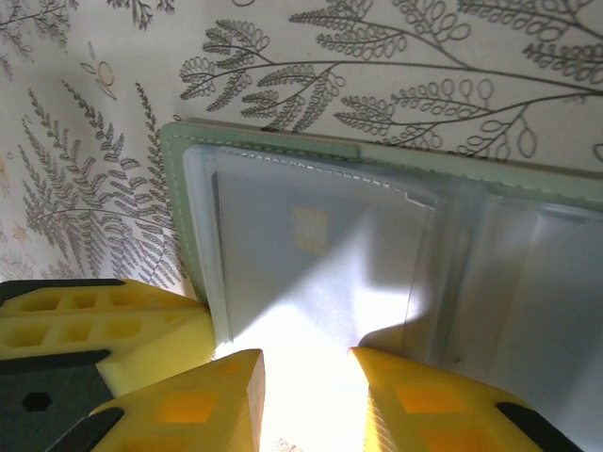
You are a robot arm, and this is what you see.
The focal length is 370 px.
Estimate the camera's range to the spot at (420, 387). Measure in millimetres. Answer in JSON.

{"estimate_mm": 71}

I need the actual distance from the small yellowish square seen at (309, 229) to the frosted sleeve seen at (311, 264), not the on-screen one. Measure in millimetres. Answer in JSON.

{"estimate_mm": 10}

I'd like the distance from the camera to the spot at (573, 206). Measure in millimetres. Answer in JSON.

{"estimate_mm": 62}

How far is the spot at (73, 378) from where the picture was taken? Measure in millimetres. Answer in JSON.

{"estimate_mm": 91}

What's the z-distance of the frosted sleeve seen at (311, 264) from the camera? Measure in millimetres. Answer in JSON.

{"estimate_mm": 95}

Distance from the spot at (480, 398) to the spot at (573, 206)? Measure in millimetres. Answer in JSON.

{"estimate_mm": 37}

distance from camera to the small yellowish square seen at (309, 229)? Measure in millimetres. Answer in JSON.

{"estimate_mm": 91}

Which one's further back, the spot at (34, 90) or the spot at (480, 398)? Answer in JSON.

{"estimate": "spot at (34, 90)"}

